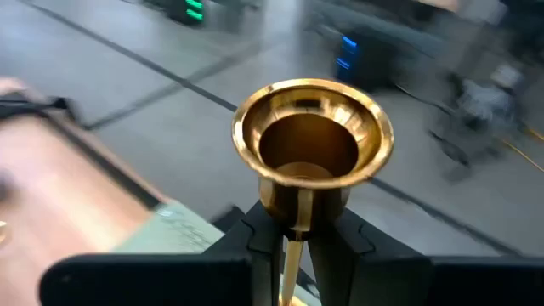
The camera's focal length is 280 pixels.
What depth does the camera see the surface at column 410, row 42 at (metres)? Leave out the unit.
2.50
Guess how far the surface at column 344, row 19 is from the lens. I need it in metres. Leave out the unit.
2.65
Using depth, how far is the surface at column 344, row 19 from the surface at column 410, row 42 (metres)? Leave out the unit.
0.64
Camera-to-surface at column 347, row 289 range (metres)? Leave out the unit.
0.06
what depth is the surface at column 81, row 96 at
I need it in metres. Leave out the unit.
2.04
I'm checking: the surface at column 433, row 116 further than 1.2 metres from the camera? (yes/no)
yes
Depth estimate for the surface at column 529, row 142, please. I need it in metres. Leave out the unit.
2.38
